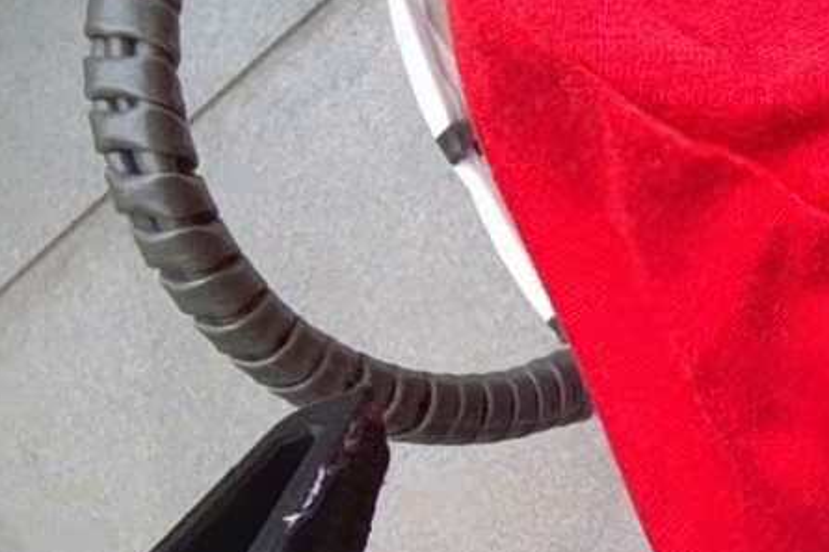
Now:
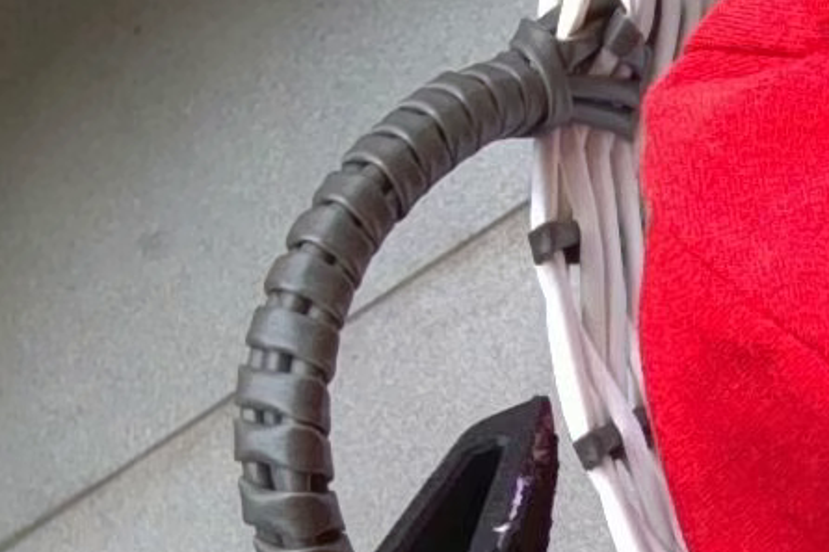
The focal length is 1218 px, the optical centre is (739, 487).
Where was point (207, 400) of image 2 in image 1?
[71, 211]
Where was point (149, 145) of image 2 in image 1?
out of view
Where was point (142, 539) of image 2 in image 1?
[32, 364]
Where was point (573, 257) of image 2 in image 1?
out of view
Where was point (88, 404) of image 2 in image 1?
out of view
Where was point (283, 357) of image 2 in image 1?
[126, 41]
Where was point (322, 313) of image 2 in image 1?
out of view
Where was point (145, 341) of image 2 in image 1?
out of view
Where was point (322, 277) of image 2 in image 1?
out of view
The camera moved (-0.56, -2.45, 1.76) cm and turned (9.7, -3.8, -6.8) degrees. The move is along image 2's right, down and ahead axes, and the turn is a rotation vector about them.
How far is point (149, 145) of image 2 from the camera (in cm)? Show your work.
Match in image 1: out of view, so can't triangulate
Estimated depth ≈ 62.0 cm
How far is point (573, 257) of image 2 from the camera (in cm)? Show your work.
Match in image 1: out of view, so can't triangulate
Estimated depth ≈ 23.6 cm
